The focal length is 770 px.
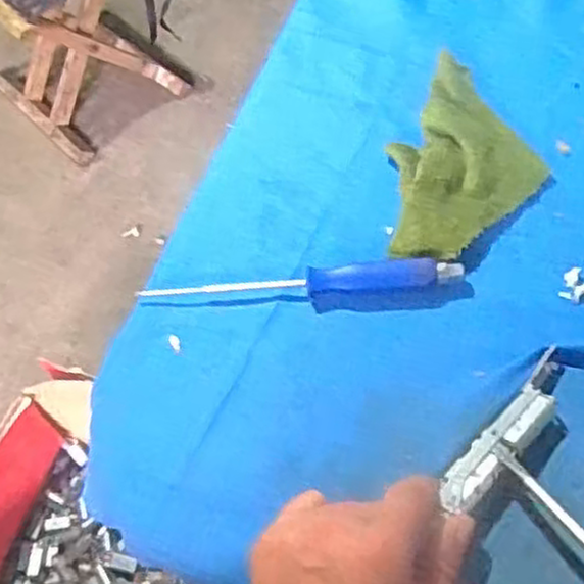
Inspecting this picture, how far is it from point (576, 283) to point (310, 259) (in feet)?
0.515

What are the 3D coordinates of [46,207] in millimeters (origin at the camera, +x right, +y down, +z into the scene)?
(-437, -150, 1357)

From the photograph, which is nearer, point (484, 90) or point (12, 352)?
point (484, 90)

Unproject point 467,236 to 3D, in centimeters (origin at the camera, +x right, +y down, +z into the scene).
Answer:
(10.4, -3.3, 45.4)

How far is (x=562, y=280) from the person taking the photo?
1.464 ft

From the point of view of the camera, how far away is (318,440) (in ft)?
1.356

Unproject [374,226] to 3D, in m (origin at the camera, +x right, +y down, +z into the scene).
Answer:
(0.052, -0.042, 0.484)

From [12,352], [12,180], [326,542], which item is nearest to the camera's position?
[326,542]

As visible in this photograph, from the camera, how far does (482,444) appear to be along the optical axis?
0.381 meters

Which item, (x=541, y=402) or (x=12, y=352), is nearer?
(x=541, y=402)

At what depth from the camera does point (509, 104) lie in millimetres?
529

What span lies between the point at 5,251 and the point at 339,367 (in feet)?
3.356

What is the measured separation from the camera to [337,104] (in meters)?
0.541

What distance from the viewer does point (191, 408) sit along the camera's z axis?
1.405 feet

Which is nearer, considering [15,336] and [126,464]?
[126,464]

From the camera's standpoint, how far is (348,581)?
1.047 ft

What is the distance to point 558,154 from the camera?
1.632 ft

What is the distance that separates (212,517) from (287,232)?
179 millimetres

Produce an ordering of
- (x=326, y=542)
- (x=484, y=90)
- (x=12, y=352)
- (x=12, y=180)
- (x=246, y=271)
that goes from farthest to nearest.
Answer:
(x=12, y=180), (x=12, y=352), (x=484, y=90), (x=246, y=271), (x=326, y=542)

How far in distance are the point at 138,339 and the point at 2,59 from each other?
135.2 cm

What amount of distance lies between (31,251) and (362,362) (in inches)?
39.92

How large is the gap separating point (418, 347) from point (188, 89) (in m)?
1.170

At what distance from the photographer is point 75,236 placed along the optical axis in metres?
1.343
